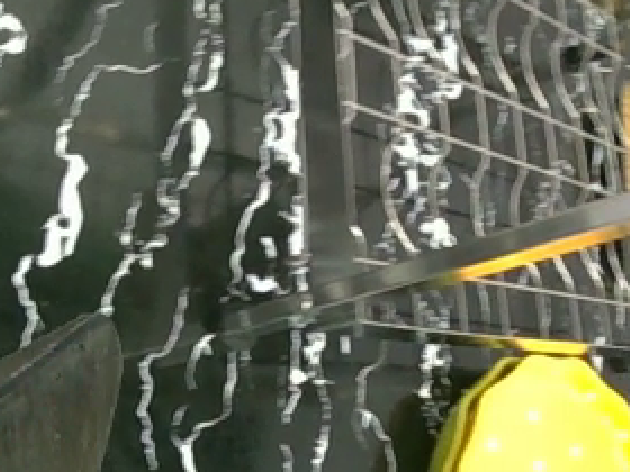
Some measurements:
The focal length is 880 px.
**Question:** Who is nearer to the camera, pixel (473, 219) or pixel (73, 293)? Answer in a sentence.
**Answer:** Measured from the camera, the closer of pixel (473, 219) and pixel (73, 293) is pixel (73, 293).

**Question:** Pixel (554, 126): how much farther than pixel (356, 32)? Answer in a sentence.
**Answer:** The camera's distance to pixel (554, 126) is greater than its distance to pixel (356, 32) by 142 mm.

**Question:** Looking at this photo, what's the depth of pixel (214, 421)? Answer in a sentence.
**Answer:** The z-distance from the camera to pixel (214, 421) is 410 mm.

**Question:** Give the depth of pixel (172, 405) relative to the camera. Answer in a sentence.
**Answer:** The range from the camera to pixel (172, 405) is 398 mm.

